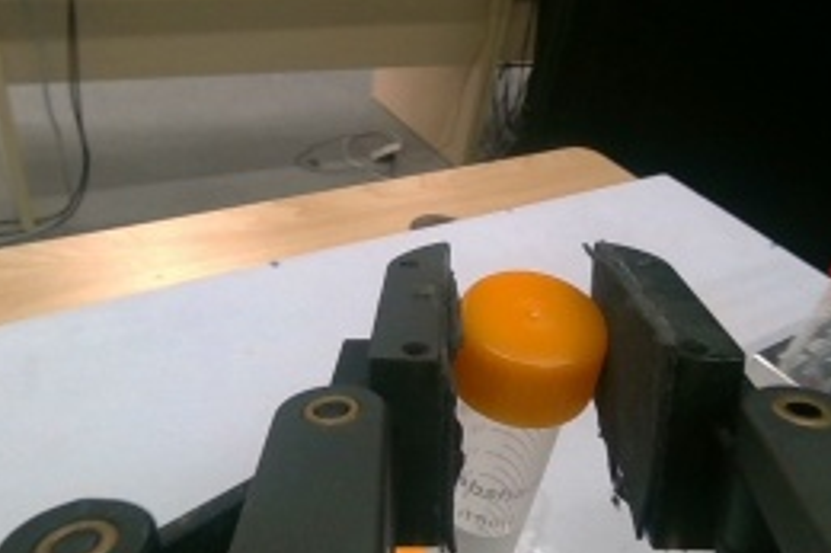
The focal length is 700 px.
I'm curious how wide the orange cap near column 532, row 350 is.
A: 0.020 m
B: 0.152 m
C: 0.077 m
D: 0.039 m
A
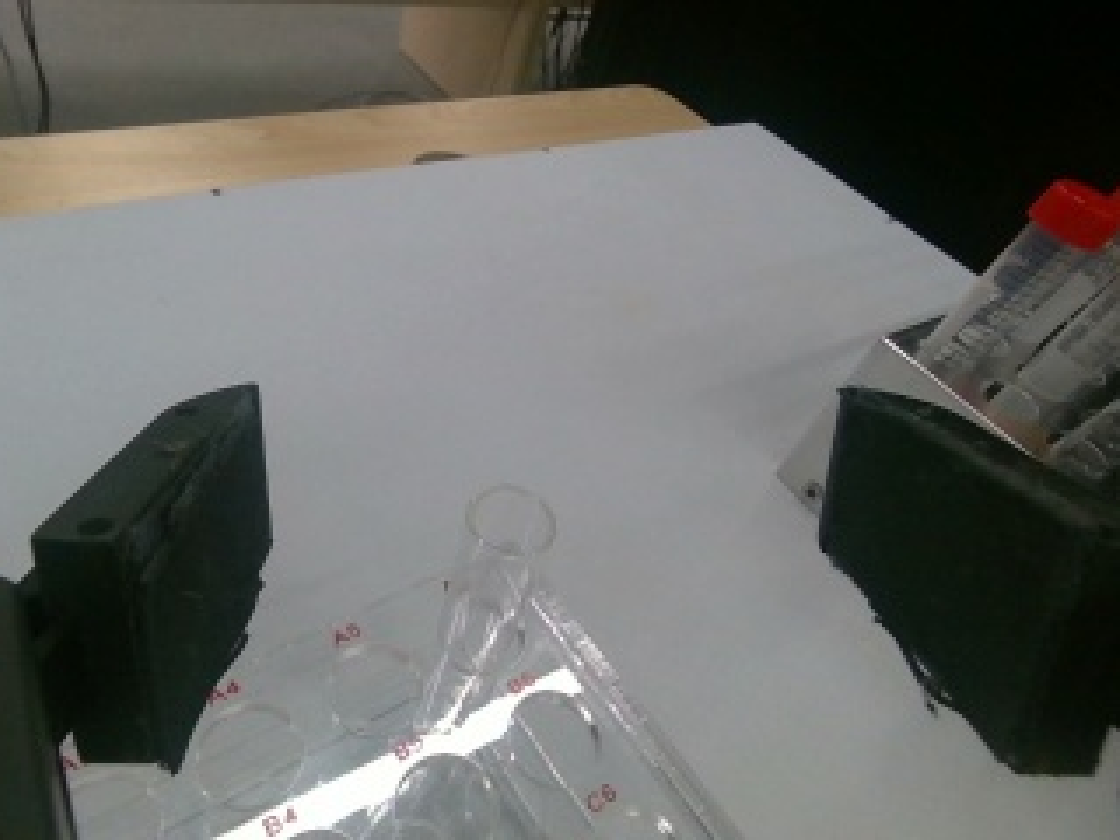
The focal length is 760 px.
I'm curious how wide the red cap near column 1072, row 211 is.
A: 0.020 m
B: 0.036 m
A
